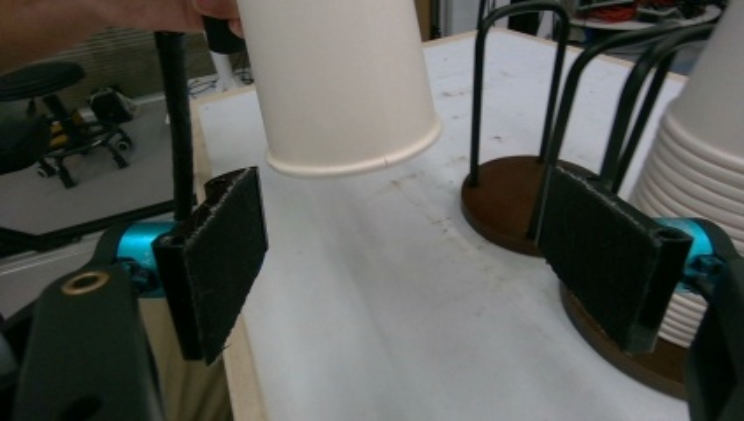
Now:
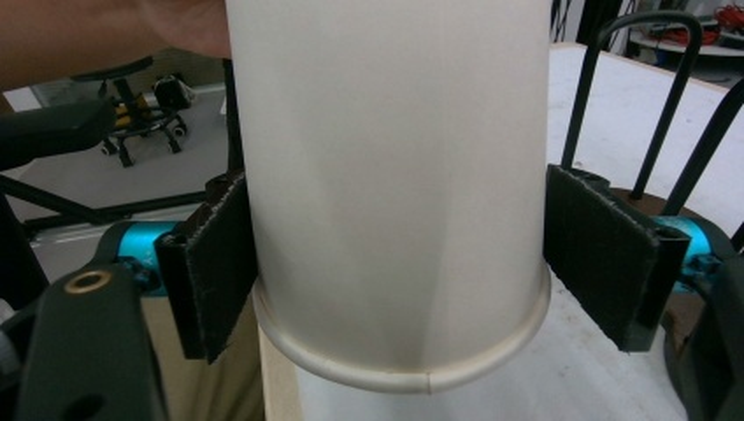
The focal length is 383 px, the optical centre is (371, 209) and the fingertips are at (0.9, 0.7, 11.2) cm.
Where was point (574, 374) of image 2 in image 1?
[489, 312]
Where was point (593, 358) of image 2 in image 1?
[504, 298]
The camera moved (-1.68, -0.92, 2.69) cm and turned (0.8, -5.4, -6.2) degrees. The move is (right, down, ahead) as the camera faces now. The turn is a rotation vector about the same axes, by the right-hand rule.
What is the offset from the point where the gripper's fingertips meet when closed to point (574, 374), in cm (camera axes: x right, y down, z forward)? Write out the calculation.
Match in image 1: (489, 312)
Lens distortion: small
With the camera's turn undone = (489, 312) rotated by (-0.8, 5.4, 6.2) degrees = (518, 336)
Shift in x = 518 - 574 = -56 px
Pixels from centre = 518 - 371 = 147 px
Depth = (focal length · move right - pixels from centre · move ahead) / shift = (383 · (-1.68) - 147 · 2.69) / (-56) = (-643.44 - 395.43) / (-56) = -1038.87 / (-56) = 18.6 cm
Right of the camera ≈ 10.0 cm
Down from the camera ≈ 8.1 cm
Offset = (right, down, depth) - fingertips = (10.0, 8.1, 18.6) - (0.9, 0.7, 11.2) = (9.1, 7.4, 7.4) cm
Would the fingertips close on that exact spot? no
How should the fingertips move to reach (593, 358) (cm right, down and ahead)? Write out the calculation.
Match in image 1: (504, 298)
Lens distortion: small
With the camera's turn undone = (504, 298) rotated by (-0.8, 5.4, 6.2) degrees = (535, 324)
Shift in x = 535 - 593 = -58 px
Pixels from centre = 535 - 371 = 164 px
Depth = (focal length · move right - pixels from centre · move ahead) / shift = (383 · (-1.68) - 164 · 2.69) / (-58) = (-643.44 - 441.16) / (-58) = -1084.6 / (-58) = 18.7 cm
Right of the camera = (x - centre x) · depth / focal length = (593 - 371) · 18.7 / 383 = 10.8 cm
Down from the camera = (y - centre y) · depth / focal length = (358 - 209) · 18.7 / 383 = 7.3 cm
Offset = (right, down, depth) - fingertips = (10.8, 7.3, 18.7) - (0.9, 0.7, 11.2) = (9.9, 6.6, 7.5) cm
Would the fingertips close on that exact spot? no
